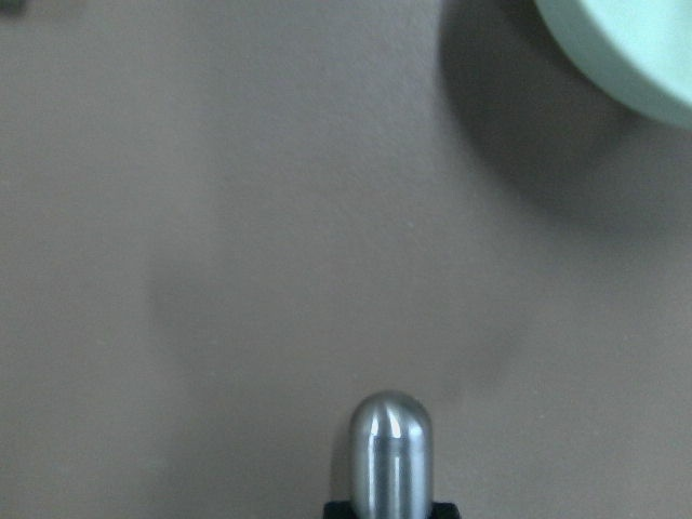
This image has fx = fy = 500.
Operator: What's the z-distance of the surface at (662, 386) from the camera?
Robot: I'd say 173 mm.
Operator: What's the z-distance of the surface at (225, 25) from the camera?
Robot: I'd say 167 mm.
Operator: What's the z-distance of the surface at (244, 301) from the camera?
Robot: I'd say 173 mm.
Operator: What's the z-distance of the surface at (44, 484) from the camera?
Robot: I'd say 178 mm.
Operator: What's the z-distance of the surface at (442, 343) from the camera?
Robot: I'd say 173 mm.
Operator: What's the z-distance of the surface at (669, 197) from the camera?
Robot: I'd say 169 mm.
